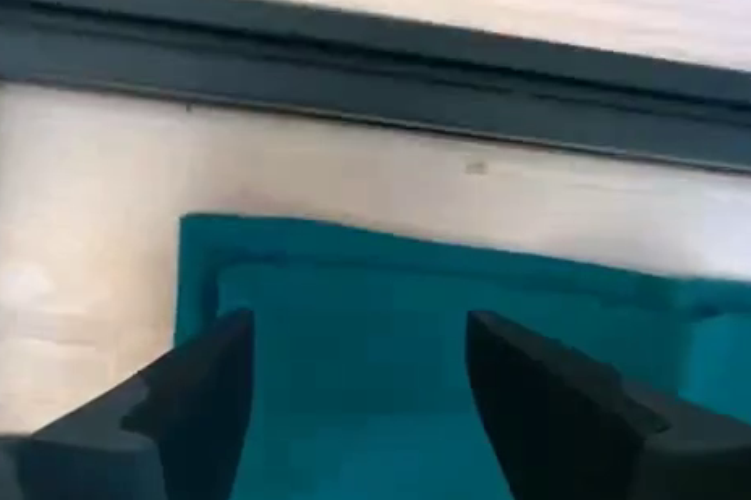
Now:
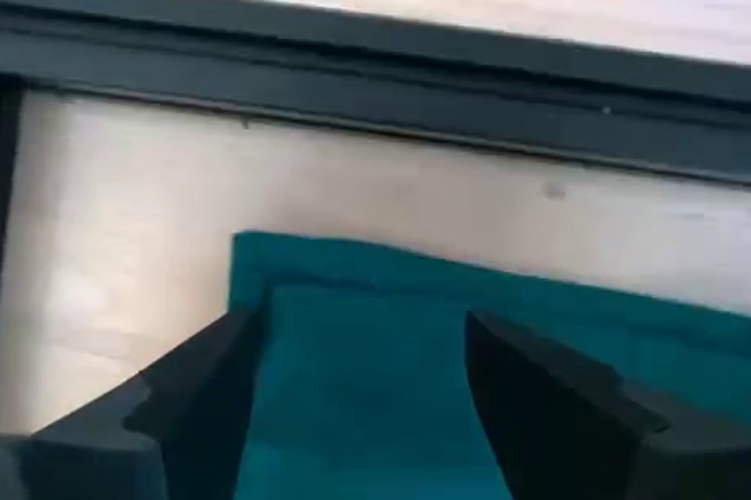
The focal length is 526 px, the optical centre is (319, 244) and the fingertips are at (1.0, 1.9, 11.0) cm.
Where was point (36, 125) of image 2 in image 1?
out of view
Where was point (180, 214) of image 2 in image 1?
[123, 198]
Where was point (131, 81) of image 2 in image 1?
[65, 68]
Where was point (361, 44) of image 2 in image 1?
[297, 32]
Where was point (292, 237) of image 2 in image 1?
[238, 217]
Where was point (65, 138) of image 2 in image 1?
out of view
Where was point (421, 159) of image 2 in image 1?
[355, 140]
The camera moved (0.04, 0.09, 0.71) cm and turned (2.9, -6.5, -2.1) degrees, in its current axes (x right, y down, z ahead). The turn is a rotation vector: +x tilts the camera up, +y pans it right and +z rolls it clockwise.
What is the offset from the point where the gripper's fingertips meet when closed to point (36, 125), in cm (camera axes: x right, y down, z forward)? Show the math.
Match in image 1: out of view, so can't triangulate
Depth by eye ≈ 12.2 cm
Right of the camera = (x - centre x) · depth / focal length = (36 - 319) · 12.2 / 526 = -6.6 cm
Down from the camera = (y - centre y) · depth / focal length = (125 - 244) · 12.2 / 526 = -2.8 cm
From the fingertips = (right, down, depth) - fingertips = (-6.6, -2.8, 12.2) - (1.0, 1.9, 11.0) = (-7.6, -4.7, 1.2) cm
Is that point where the fingertips would close? no
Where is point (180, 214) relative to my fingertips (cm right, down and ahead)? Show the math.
Match in image 1: (123, 198)
Lens distortion: small
Corrected for the turn = (123, 198) rotated by (-2.9, 6.5, 2.1) degrees = (190, 220)
Parallax in x = 190 - 180 = 10 px
Pixels from centre = 190 - 319 = -129 px
Depth = (focal length · move right - pixels from centre · move ahead) / parallax = (526 · 0.04 - (-129) · 0.71) / 10 = (21.04 - (-91.59)) / 10 = 112.63 / 10 = 11.3 cm
Right of the camera = (x - centre x) · depth / focal length = (180 - 319) · 11.3 / 526 = -3.0 cm
Down from the camera = (y - centre y) · depth / focal length = (214 - 244) · 11.3 / 526 = -0.6 cm
From the fingertips = (right, down, depth) - fingertips = (-3.0, -0.6, 11.3) - (1.0, 1.9, 11.0) = (-4.0, -2.5, 0.3) cm
Is that point where the fingertips would close? no
